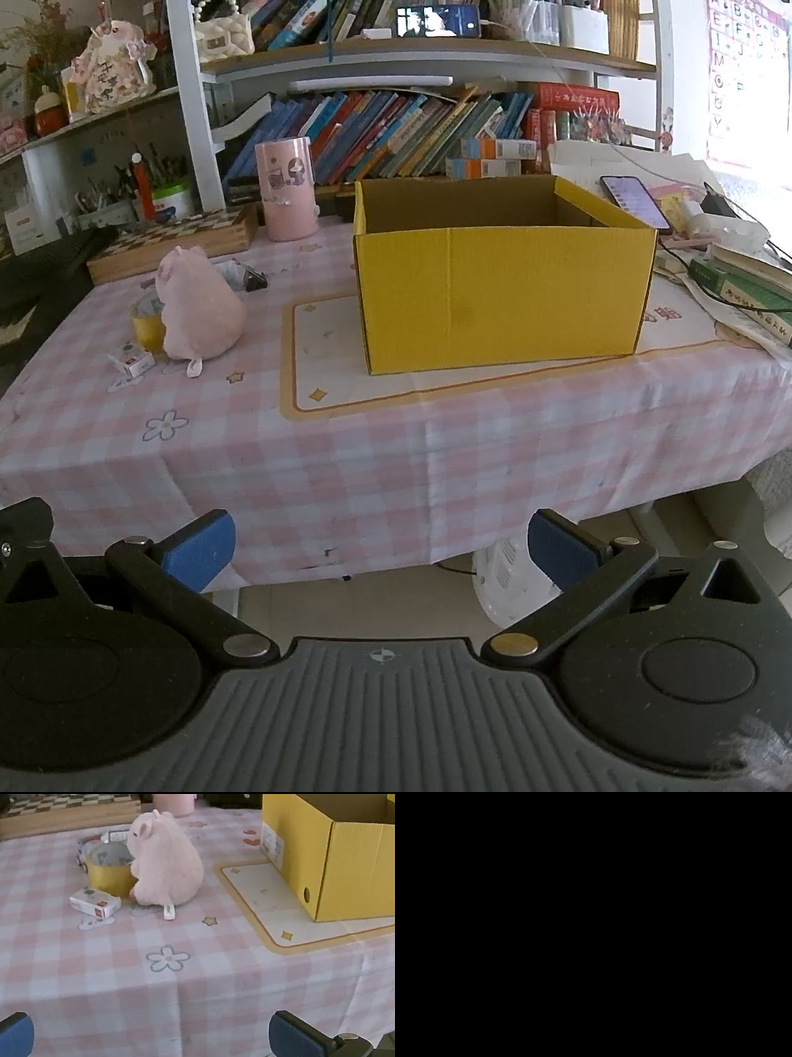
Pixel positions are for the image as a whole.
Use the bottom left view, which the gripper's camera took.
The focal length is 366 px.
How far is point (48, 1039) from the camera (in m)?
0.34
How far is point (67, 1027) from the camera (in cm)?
32.9
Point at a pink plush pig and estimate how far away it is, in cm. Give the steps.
Location: (166, 863)
Endpoints: (162, 812), (169, 919)
Size in pixels = √((169 − 162)² + (919 − 812)²) = 107 px
True size ≈ 11.9 cm
Depth = focal length × true size ÷ size in pixels = 366 × 11.9 ÷ 107 = 40.7 cm
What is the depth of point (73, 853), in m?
0.57
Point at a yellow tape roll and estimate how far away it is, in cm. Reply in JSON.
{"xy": [110, 875], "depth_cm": 42.7}
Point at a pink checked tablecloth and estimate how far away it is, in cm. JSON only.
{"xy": [102, 961], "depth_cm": 34.4}
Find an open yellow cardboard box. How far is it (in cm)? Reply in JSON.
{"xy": [370, 854], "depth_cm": 32.7}
